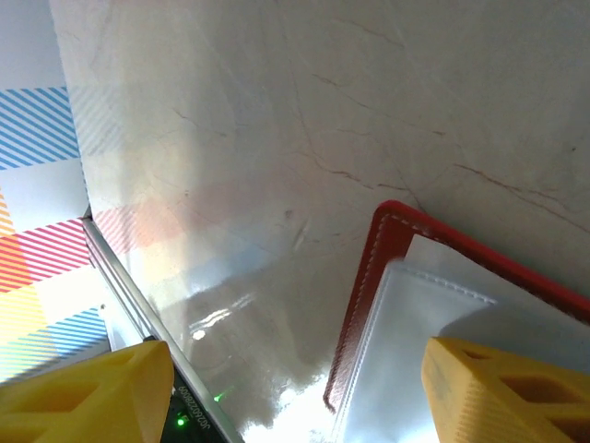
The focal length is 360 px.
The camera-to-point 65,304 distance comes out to 0.550 meters.
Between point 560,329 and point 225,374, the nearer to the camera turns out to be point 560,329.
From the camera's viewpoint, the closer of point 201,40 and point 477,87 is point 477,87.
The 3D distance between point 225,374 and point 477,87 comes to 0.230 meters.
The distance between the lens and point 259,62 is 0.130 meters.
